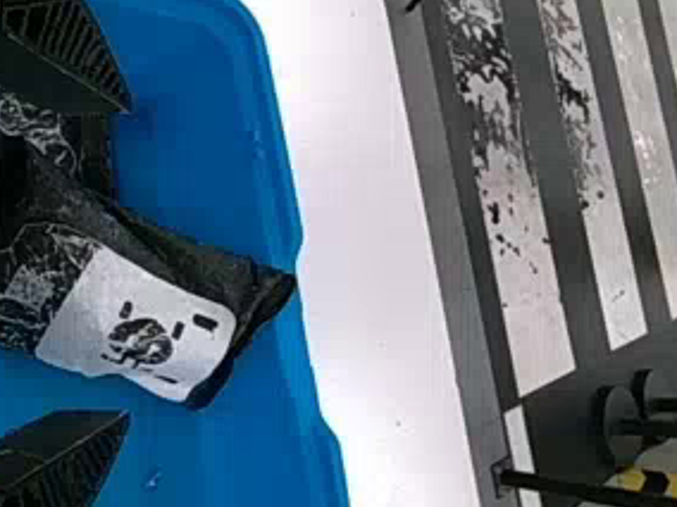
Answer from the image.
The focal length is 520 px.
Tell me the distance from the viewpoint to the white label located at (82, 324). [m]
The depth is 0.192m.
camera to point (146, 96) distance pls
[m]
Around 0.260m.
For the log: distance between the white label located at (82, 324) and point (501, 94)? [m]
The distance is about 2.038m.
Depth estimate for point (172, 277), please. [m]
Depth: 0.210m.
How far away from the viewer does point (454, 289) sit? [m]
Somewhere near 1.613m.
